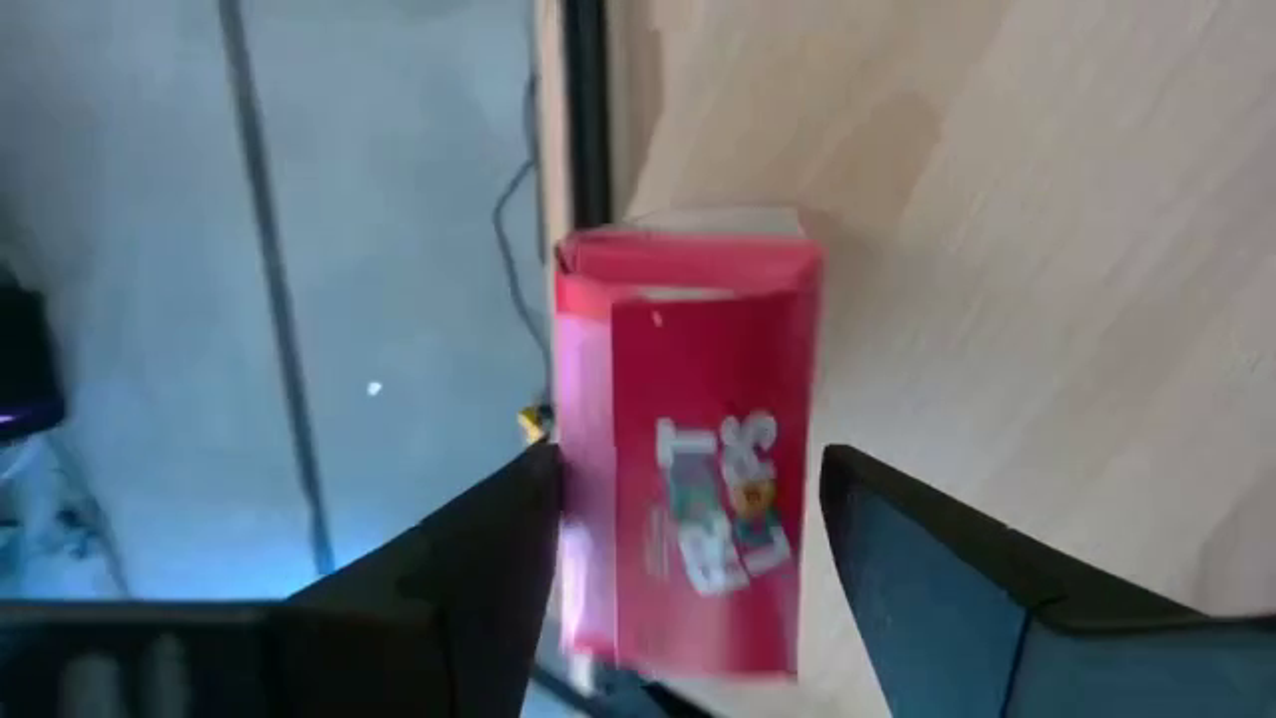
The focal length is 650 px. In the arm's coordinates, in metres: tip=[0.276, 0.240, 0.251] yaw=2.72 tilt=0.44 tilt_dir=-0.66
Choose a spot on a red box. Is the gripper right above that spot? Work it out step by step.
Red box: pixel (686, 469)
Going straight down, the gripper lands at: (702, 477)
Offset right in the image ≈ 0.004 m
Offset up in the image ≈ 0.008 m
Image right, in the arm's axes = (cos(yaw), sin(yaw)) = (cos(2.72), sin(2.72)) = (-0.912, 0.409)
Image up, in the arm's axes = (-sin(yaw), cos(yaw)) = (-0.409, -0.912)
Move = offset right × image right + offset up × image up = 0.004 × (-0.912, 0.409) + 0.008 × (-0.409, -0.912) = (-0.007, -0.006) m
Goal = tip + move = (0.276, 0.240) + (-0.007, -0.006) = (0.269, 0.234) m
Length of the move = √((-0.007)² + (-0.006)²) = 0.009 m
Lined up (within 0.02 m)? 0.009 < 0.02, so yes
